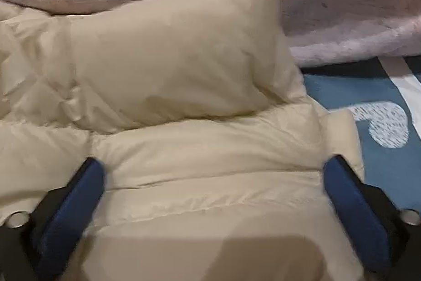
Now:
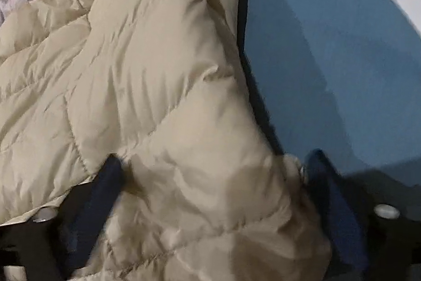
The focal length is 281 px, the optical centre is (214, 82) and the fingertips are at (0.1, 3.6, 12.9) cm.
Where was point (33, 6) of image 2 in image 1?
[3, 40]
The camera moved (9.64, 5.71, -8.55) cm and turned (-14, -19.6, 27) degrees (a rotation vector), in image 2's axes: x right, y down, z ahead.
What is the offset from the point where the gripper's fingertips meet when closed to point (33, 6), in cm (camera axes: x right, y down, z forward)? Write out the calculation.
Match in image 1: (3, 40)
Lens distortion: too large to triangulate
Depth ≈ 19.8 cm
Right of the camera ≈ -15.4 cm
Down from the camera ≈ -6.5 cm
From the fingertips = (right, down, depth) - fingertips = (-15.4, -6.5, 19.8) - (0.1, 3.6, 12.9) = (-15.5, -10.1, 6.9) cm
If I closed now, would that point be between the fingertips? no
